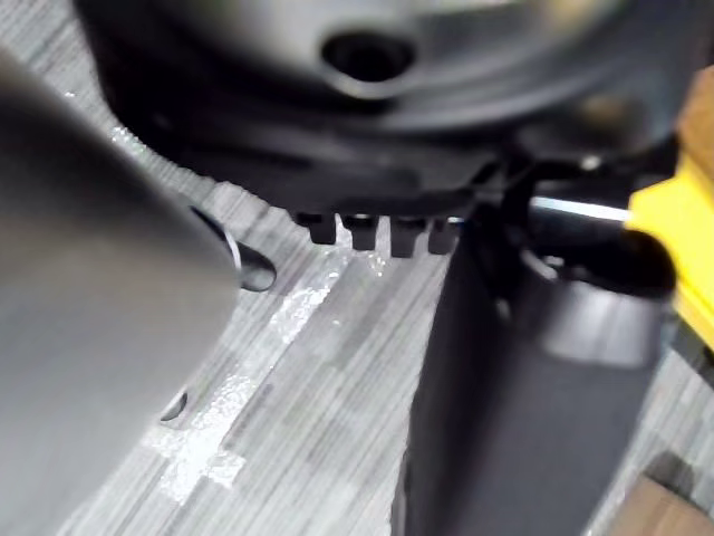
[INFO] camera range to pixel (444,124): 1.7 inches.
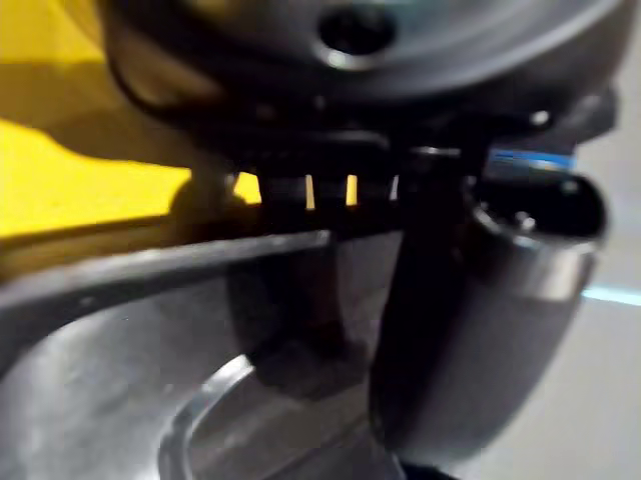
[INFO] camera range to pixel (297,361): 3.2 inches.
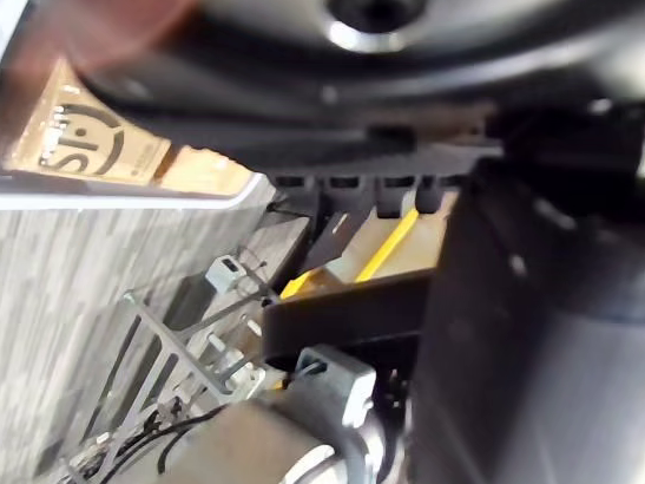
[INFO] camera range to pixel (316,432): 7.2 inches.
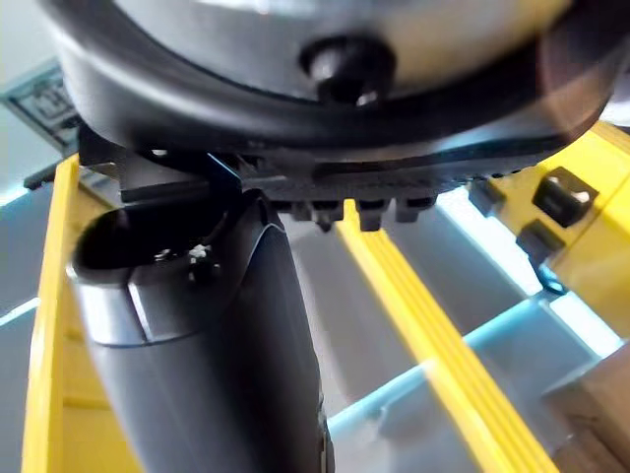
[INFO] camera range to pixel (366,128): 2.2 inches.
